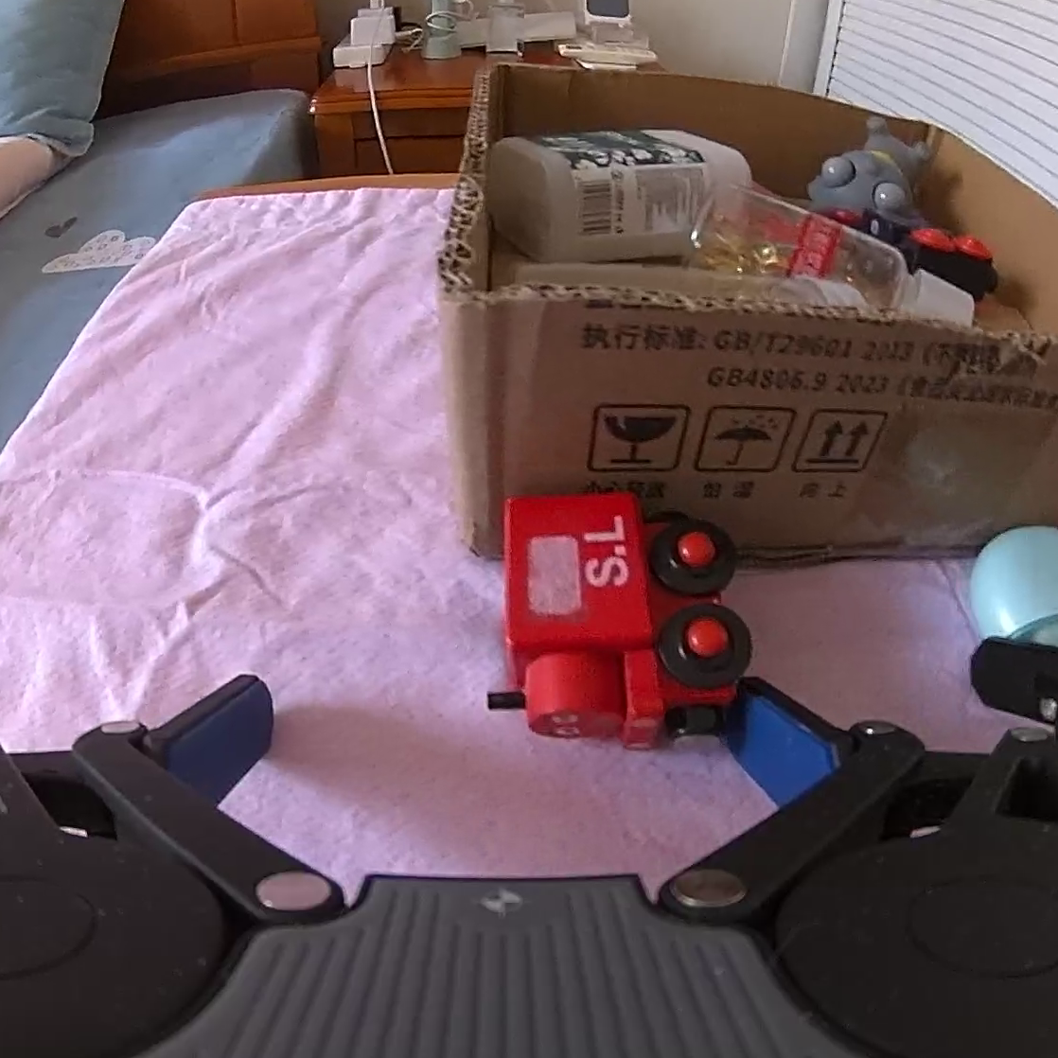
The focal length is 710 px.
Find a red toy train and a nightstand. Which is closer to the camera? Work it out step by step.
Red toy train: at (622, 639), depth ≈ 13.4 cm
Nightstand: at (422, 96), depth ≈ 72.3 cm
Comparison: 13.4 < 72.3
Closer to the camera: red toy train
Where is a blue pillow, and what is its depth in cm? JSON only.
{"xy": [12, 58], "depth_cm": 57.3}
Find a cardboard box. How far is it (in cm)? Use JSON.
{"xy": [821, 433], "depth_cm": 14.5}
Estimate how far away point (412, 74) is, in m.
0.776
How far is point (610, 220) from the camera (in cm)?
22.3
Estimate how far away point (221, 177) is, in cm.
60.4
